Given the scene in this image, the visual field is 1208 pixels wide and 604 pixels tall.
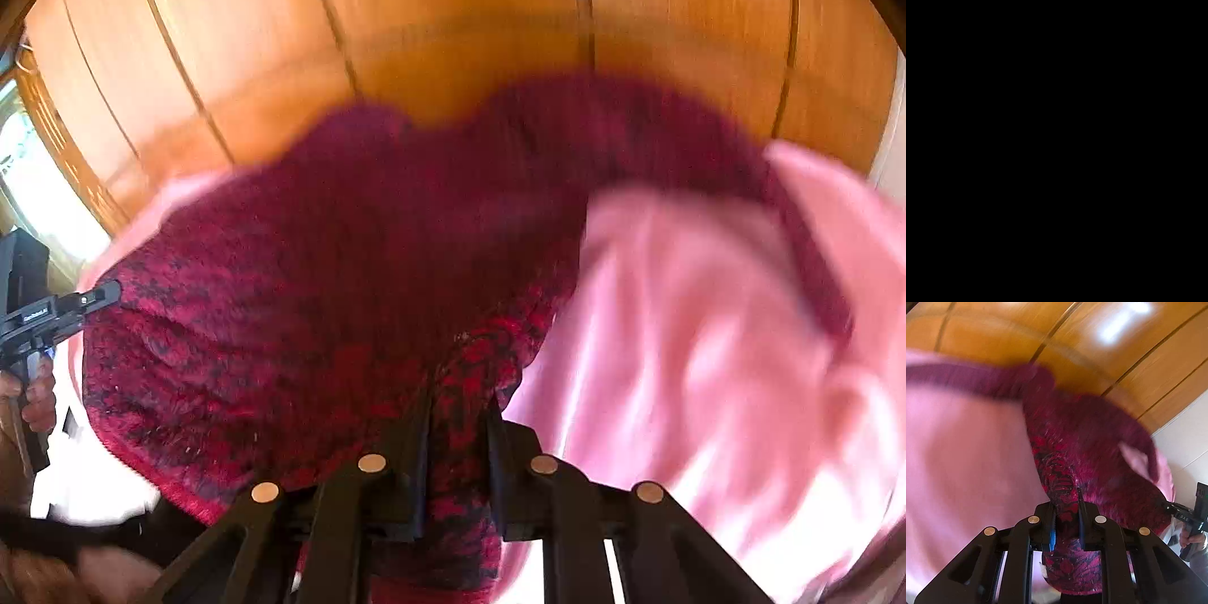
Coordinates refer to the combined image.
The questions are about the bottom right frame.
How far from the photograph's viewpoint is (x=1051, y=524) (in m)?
0.075

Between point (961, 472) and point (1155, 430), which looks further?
point (1155, 430)

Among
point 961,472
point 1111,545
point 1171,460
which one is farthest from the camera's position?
point 1171,460

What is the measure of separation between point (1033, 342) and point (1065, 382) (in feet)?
0.719

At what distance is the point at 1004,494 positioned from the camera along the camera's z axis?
17.9 centimetres

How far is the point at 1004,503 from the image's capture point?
17.2 cm

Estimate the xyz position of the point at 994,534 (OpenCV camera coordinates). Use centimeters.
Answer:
(-3.4, 4.2, 6.2)

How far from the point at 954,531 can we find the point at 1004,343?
0.491 m

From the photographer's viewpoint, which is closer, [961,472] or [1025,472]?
[961,472]

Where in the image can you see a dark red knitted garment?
(1090, 446)

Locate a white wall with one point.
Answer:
[1206,430]

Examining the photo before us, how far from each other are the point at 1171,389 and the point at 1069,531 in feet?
3.302

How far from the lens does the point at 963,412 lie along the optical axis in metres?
0.204

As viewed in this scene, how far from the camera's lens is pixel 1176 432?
3.141 ft

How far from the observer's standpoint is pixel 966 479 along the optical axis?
0.518 ft

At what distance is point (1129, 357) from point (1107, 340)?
0.447ft

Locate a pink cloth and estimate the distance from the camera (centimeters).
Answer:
[951,453], 16.1 centimeters

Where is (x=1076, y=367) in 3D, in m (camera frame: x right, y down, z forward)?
(0.068, -0.327, 0.474)

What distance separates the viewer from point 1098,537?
65 mm

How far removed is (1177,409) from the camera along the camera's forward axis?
0.814 m
